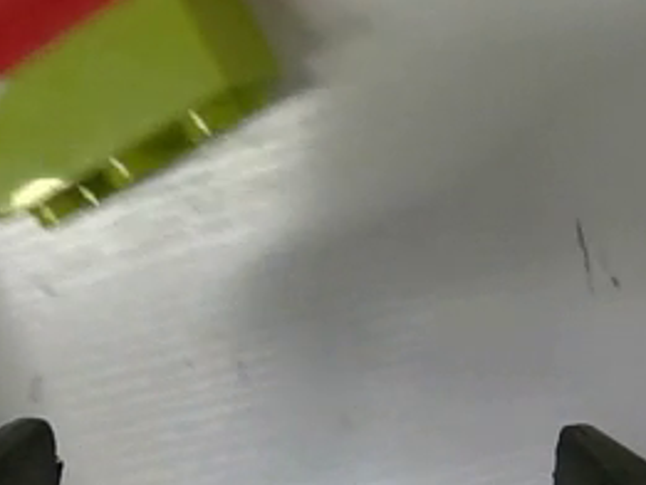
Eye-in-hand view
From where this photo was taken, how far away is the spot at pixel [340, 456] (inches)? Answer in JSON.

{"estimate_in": 7.5}

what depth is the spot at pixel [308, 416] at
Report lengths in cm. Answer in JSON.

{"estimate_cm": 19.1}

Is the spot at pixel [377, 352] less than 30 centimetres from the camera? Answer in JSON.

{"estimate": true}

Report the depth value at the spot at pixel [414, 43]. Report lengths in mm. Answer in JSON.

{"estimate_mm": 170}

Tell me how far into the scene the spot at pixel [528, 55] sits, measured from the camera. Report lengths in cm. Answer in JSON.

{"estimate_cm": 16.7}

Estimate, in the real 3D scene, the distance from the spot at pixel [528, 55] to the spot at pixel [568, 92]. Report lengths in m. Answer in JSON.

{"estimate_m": 0.009}

